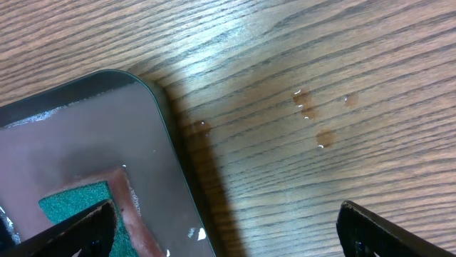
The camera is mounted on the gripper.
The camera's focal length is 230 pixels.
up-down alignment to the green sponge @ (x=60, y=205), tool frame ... 5.1 cm down
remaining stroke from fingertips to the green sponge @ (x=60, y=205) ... 5.6 cm
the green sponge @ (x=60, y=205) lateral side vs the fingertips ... Left
